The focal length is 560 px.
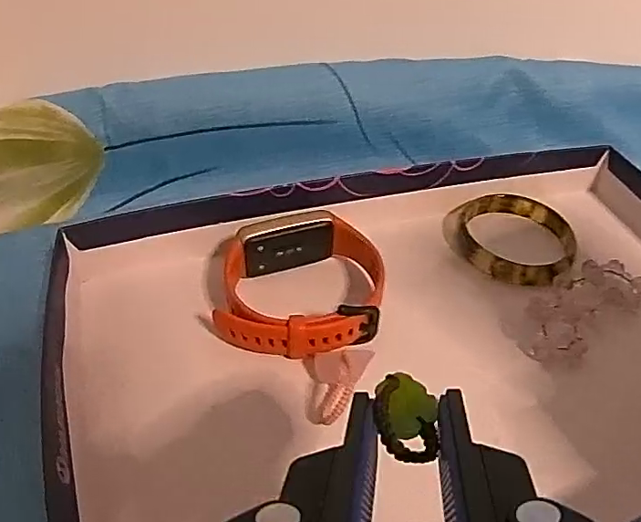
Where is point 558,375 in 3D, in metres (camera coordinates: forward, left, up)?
(0.208, -0.095, -0.046)

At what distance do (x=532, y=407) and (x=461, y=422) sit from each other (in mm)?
109

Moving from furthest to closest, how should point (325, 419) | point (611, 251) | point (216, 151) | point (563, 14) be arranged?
point (563, 14), point (216, 151), point (611, 251), point (325, 419)

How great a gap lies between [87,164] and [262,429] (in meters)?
0.197

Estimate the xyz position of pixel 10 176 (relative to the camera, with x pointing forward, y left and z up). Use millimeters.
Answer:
(292, 184, 49)

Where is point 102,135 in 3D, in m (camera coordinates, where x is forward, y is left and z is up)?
(0.297, 0.125, 0.070)

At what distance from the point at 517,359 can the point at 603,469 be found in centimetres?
5.8

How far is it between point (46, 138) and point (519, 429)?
0.924ft

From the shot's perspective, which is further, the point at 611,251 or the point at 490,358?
the point at 611,251

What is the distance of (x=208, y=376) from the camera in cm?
20.5

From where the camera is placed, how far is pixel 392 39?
32.9 cm

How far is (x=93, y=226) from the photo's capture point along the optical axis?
0.231m

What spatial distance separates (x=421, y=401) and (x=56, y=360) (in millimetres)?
131

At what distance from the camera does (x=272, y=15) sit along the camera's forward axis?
0.990 feet

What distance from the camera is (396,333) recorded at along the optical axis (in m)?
0.223

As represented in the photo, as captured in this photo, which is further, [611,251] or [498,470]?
[611,251]

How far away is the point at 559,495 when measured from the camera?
0.552ft

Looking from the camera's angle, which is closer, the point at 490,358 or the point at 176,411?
the point at 176,411

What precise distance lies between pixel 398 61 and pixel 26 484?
0.991 feet

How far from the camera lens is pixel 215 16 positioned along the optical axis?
0.966 feet

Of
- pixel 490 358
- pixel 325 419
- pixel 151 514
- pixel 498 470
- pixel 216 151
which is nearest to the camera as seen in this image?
pixel 498 470

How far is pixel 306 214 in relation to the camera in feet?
0.789

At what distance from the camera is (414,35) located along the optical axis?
330 mm
